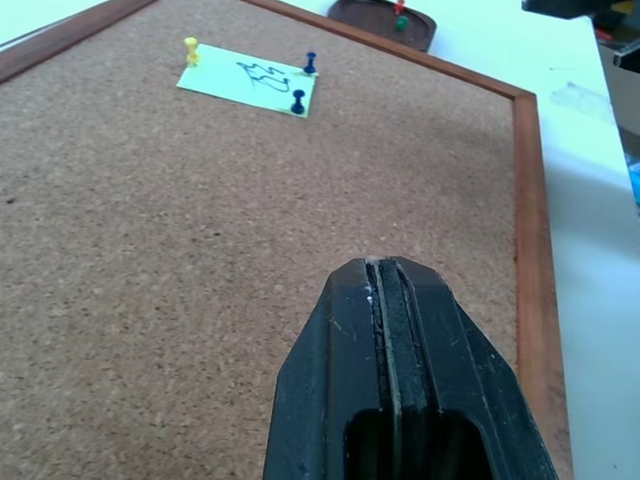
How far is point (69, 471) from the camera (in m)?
0.117

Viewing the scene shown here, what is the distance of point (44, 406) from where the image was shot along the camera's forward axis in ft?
0.414

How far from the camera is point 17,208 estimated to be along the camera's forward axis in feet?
0.555

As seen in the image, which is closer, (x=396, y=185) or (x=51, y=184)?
(x=51, y=184)

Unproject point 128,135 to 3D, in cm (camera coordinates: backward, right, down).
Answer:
(-21.0, -8.8, -4.8)

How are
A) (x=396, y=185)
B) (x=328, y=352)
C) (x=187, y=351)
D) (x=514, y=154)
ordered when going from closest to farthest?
(x=328, y=352), (x=187, y=351), (x=396, y=185), (x=514, y=154)

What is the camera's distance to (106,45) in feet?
0.854

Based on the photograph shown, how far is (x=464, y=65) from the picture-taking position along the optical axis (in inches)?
14.25

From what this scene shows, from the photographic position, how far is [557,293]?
20.9cm

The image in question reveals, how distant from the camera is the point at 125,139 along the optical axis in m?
0.208

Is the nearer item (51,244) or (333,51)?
(51,244)

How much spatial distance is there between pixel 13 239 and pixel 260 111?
0.439ft

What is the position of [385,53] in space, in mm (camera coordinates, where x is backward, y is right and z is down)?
(-335, 49, -139)

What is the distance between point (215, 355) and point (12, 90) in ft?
0.553

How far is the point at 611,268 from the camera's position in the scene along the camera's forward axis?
0.759 feet

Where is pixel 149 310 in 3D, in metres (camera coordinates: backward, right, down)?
(-0.153, -0.057, 0.024)

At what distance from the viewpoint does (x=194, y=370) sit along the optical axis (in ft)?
0.469

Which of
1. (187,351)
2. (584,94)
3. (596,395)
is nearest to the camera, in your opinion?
(187,351)

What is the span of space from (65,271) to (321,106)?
0.164 meters

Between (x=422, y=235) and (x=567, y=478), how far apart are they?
0.108 meters

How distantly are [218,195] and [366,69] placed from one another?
0.166m

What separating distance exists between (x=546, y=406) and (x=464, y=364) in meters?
0.118

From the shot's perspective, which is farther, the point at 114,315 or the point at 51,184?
the point at 51,184
